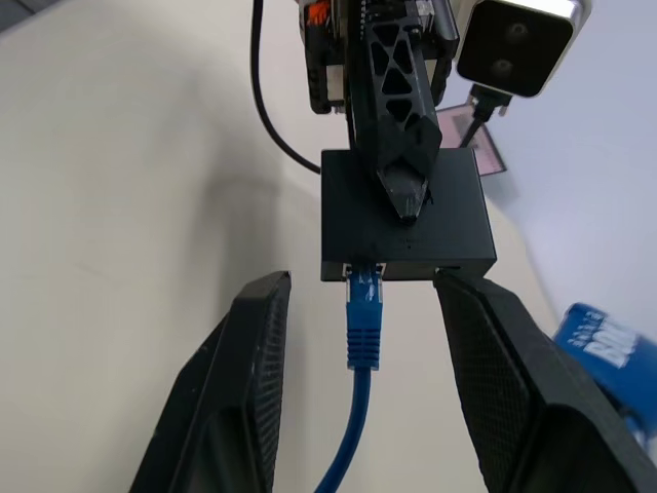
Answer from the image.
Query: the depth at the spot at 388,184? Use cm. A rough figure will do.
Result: 12cm.
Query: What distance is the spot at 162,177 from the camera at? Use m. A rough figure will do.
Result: 0.23m.
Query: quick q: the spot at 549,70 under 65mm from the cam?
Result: No.
